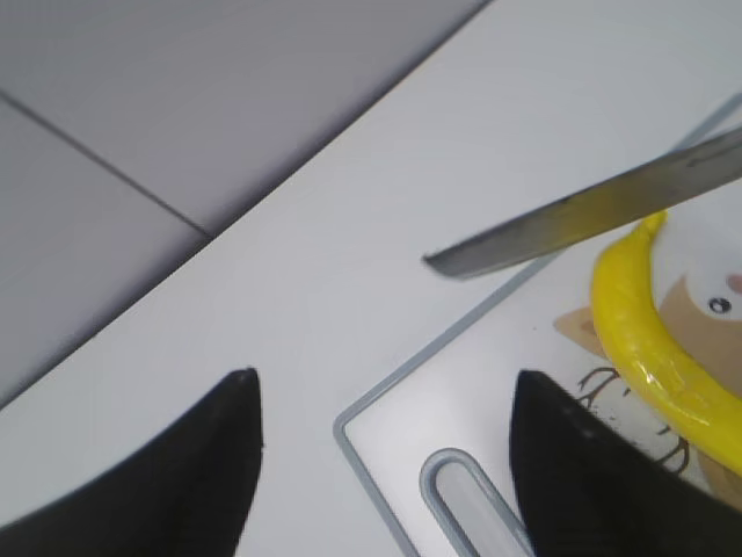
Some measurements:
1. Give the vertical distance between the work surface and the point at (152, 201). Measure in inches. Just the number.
2.3
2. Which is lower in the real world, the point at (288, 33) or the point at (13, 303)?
point at (13, 303)
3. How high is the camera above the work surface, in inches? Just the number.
14.9
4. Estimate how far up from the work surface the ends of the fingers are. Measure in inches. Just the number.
10.2
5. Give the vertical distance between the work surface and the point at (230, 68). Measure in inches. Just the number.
4.1
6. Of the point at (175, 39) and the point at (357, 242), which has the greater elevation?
point at (175, 39)
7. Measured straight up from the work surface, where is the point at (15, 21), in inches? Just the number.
8.2
